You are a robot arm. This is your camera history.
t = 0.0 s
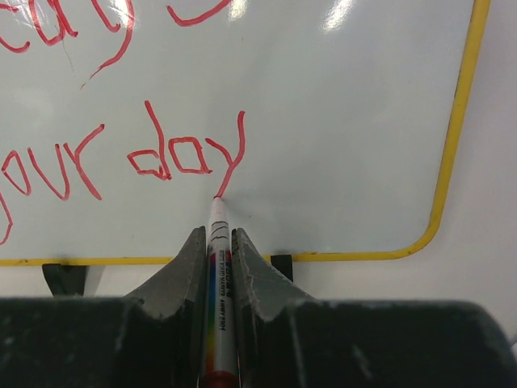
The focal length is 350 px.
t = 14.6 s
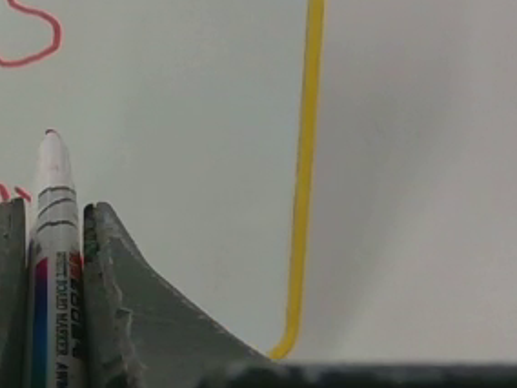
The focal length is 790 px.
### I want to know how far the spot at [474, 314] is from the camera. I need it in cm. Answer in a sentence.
Measured from the camera, the spot at [474, 314] is 44.3 centimetres away.

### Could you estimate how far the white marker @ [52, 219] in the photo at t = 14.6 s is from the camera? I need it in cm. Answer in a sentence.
Looking through the camera, the white marker @ [52, 219] in the photo at t = 14.6 s is about 13.5 centimetres away.

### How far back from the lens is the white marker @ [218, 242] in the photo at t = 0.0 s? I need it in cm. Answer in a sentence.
The camera is separated from the white marker @ [218, 242] in the photo at t = 0.0 s by 13.1 centimetres.

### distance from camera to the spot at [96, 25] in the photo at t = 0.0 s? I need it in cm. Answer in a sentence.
The scene depth at the spot at [96, 25] in the photo at t = 0.0 s is 15.9 centimetres.

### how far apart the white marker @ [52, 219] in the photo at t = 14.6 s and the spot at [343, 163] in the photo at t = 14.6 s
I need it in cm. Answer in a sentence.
In the real scene, the white marker @ [52, 219] in the photo at t = 14.6 s and the spot at [343, 163] in the photo at t = 14.6 s are separated by 35.9 centimetres, point to point.

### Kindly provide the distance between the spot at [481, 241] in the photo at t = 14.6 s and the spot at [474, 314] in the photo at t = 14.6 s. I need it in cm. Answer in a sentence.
The actual distance between the spot at [481, 241] in the photo at t = 14.6 s and the spot at [474, 314] in the photo at t = 14.6 s is close to 4.4 centimetres.

